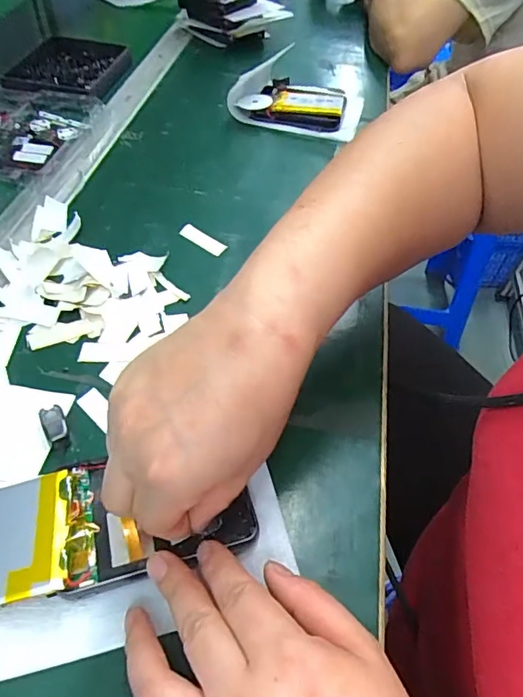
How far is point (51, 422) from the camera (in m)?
0.299
